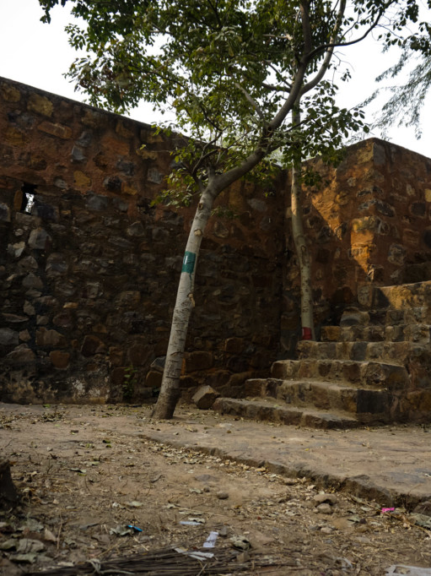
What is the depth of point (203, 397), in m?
4.484
